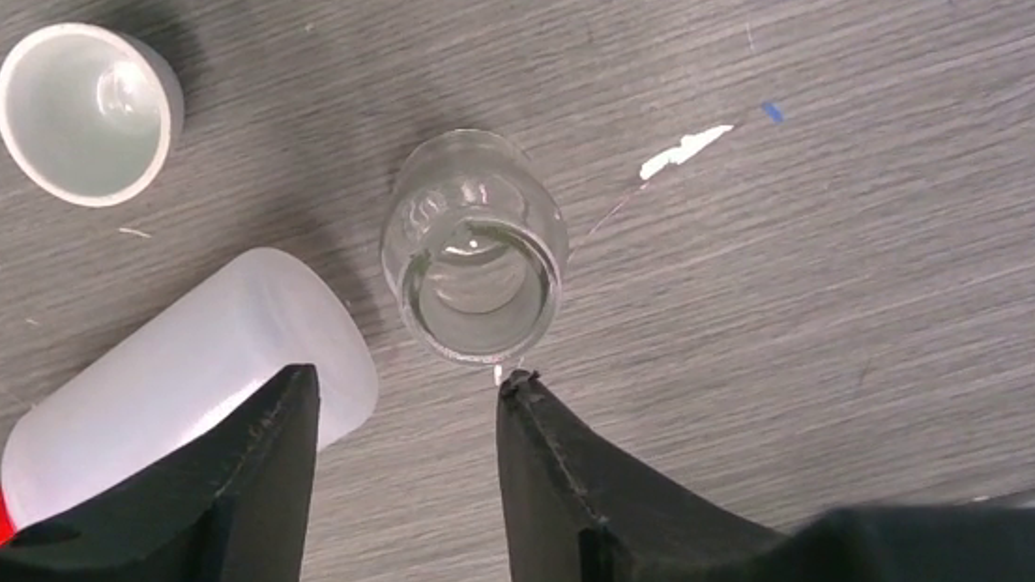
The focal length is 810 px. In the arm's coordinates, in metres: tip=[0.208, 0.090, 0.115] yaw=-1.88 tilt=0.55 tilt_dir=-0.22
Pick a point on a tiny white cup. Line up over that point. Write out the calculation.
Tiny white cup: at (88, 101)
Spot straight below the gripper: (412, 325)
Error right in the image ≈ -0.097 m
Error up in the image ≈ 0.041 m
Image right, in the arm's axes = (cos(yaw), sin(yaw)) = (cos(-1.88), sin(-1.88)) = (-0.304, -0.953)
Image up, in the arm's axes = (-sin(yaw), cos(yaw)) = (0.953, -0.304)
Move = error right * image right + error up * image up = -0.097 * (-0.304, -0.953) + 0.041 * (0.953, -0.304) = (0.069, 0.080) m
New position = tip + move = (0.208, 0.090) + (0.069, 0.080) = (0.277, 0.170) m
Distance to move = sqrt(0.069^2 + 0.080^2) = 0.106 m
Lined up to begin with (within 0.02 m)? 0.106 >= 0.02, so no
